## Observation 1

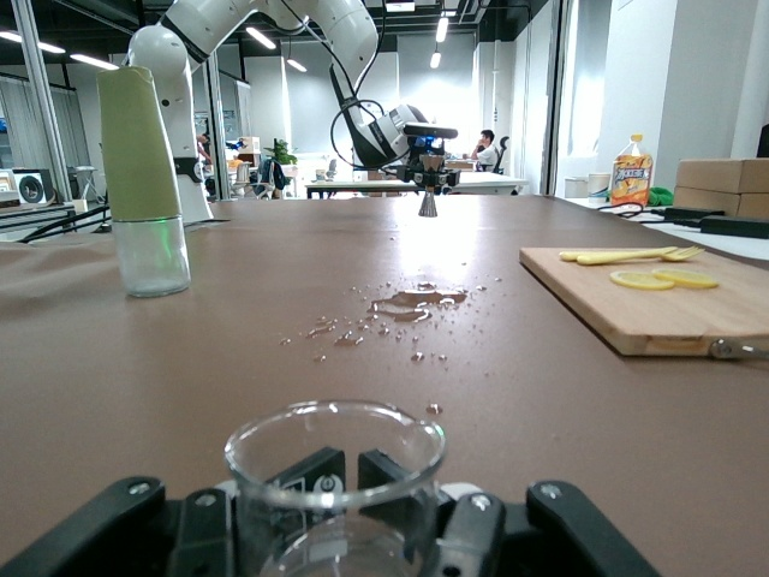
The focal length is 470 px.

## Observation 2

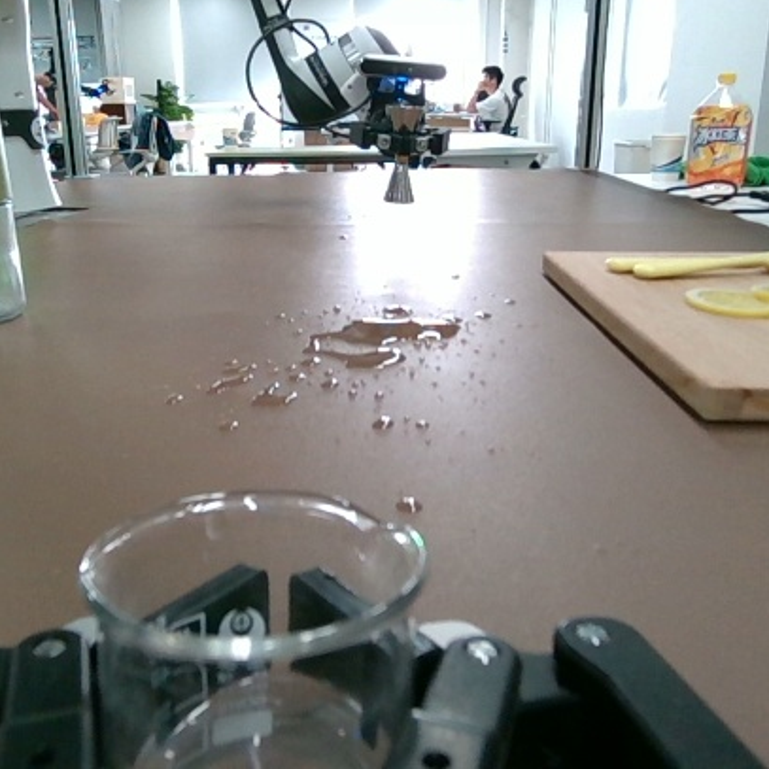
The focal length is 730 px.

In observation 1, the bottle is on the right.
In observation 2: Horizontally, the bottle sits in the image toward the right.
